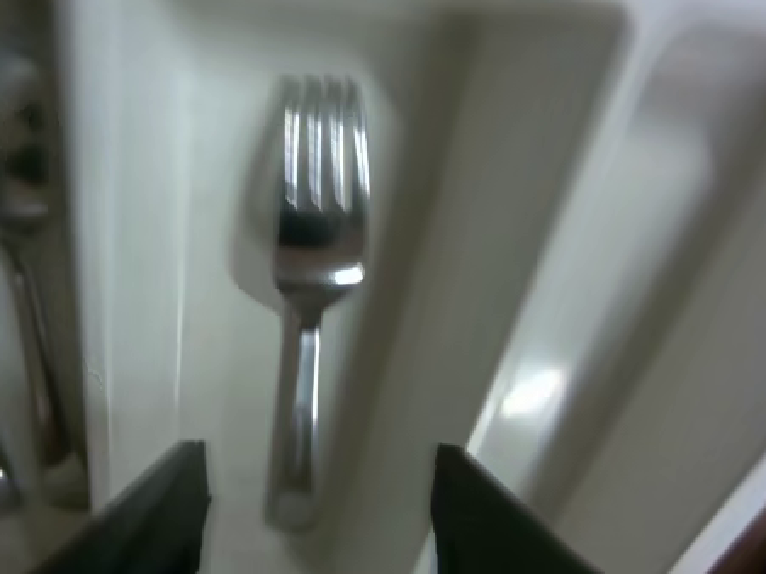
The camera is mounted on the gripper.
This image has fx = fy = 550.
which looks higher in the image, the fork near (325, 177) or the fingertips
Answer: The fork near (325, 177) is higher in the image.
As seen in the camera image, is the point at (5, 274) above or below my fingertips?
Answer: The point at (5, 274) appears above the fingertips in the camera image.
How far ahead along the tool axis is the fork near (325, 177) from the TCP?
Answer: Something like 0.081 metres.
